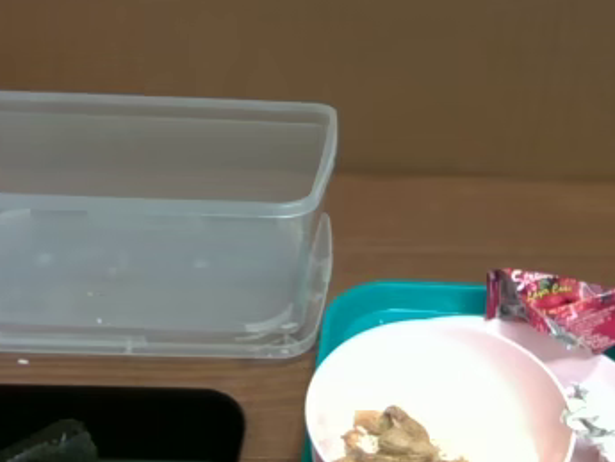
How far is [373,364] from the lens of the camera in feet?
1.01

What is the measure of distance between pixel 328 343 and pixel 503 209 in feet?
0.90

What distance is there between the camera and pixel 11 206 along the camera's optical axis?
33.4cm

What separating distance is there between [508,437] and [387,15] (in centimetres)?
42.5

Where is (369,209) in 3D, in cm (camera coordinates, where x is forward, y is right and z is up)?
(55.2, 6.1, 2.0)

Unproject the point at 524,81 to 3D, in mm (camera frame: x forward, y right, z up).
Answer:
(572, 222, 153)

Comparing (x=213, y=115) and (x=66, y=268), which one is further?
(x=213, y=115)

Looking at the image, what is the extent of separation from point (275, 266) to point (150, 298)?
0.09 metres

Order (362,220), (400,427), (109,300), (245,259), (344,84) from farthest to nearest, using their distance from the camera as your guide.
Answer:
(344,84) → (362,220) → (109,300) → (245,259) → (400,427)

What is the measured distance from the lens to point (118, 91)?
2.060 feet

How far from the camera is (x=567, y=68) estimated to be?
56.2cm

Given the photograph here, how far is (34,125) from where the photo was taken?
50.6cm

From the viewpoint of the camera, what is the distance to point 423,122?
60.5 cm

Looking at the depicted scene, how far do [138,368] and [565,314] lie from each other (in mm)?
263

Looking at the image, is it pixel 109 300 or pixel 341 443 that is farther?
pixel 109 300

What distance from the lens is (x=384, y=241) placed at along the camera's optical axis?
1.632ft

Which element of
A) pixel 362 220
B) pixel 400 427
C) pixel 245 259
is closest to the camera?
pixel 400 427

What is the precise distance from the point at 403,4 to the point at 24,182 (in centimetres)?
38.0

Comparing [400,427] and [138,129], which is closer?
[400,427]

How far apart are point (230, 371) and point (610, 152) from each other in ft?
1.57

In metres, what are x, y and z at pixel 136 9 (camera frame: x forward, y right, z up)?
(0.587, -0.163, 0.213)

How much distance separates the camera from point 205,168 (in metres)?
0.51

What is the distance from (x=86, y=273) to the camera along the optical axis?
36.9 centimetres
